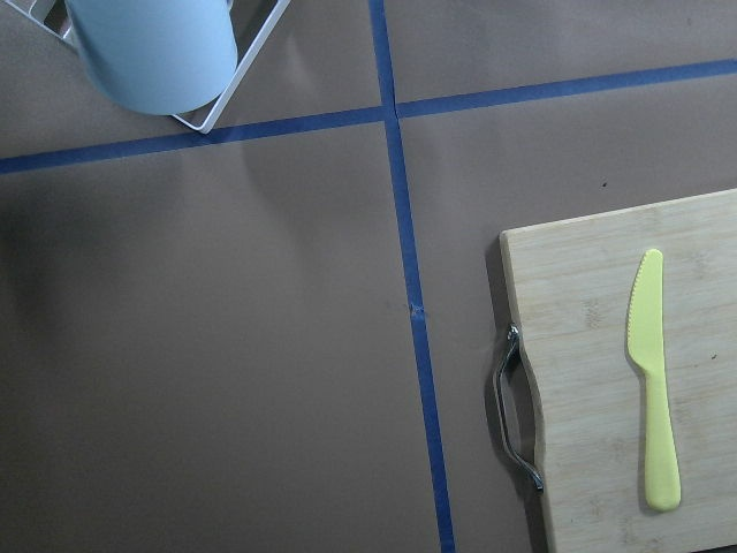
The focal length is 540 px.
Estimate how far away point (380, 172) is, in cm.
35.7
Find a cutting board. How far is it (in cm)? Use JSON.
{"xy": [622, 347], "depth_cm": 34.7}
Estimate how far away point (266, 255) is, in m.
0.358
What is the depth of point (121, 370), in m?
0.360
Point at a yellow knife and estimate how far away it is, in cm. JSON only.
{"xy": [653, 381], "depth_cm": 34.6}
